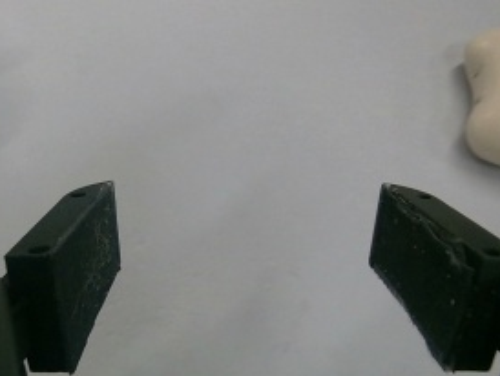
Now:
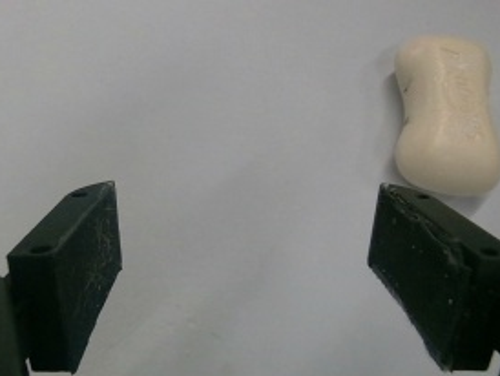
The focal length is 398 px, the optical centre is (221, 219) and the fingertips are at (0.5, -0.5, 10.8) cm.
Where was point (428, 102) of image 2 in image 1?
out of view
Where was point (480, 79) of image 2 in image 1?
out of view
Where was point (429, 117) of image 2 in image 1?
out of view
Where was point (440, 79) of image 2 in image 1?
out of view
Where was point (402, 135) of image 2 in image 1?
[473, 113]
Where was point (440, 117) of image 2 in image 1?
out of view
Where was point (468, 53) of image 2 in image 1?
out of view
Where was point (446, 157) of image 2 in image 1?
out of view
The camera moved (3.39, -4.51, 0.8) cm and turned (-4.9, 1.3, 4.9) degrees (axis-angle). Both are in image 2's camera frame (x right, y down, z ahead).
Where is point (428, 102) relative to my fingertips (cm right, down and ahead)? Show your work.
Same point in image 1: out of view, so can't triangulate
Estimated depth ≈ 20.3 cm
Right of the camera = (x - centre x) × depth / focal length = (428 - 221) × 20.3 / 398 = 10.6 cm
Down from the camera = (y - centre y) × depth / focal length = (102 - 219) × 20.3 / 398 = -6.0 cm
Offset = (right, down, depth) - fingertips = (10.6, -6.0, 20.3) - (0.5, -0.5, 10.8) = (10.1, -5.5, 9.5) cm
Between the fingers? no
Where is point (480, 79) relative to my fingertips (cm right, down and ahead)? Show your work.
Same point in image 1: out of view, so can't triangulate
Estimated depth ≈ 20.6 cm
Right of the camera ≈ 13.6 cm
Down from the camera ≈ -7.3 cm
Offset = (right, down, depth) - fingertips = (13.6, -7.3, 20.6) - (0.5, -0.5, 10.8) = (13.1, -6.8, 9.8) cm
Between the fingers? no
